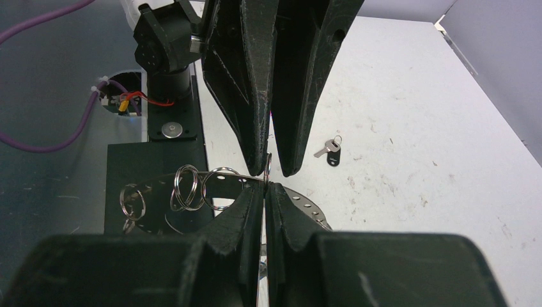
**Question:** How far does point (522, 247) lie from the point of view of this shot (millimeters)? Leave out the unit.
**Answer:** 470

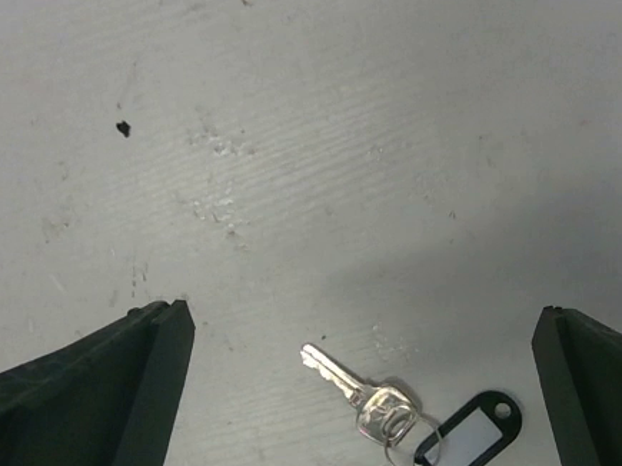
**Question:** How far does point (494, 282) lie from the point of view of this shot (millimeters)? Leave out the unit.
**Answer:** 234

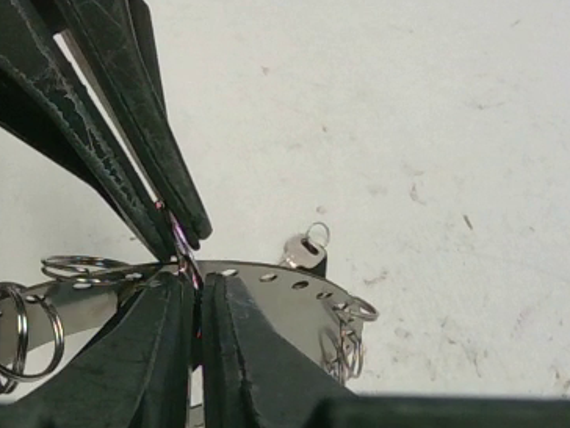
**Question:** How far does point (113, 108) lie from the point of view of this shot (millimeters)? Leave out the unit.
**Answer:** 135

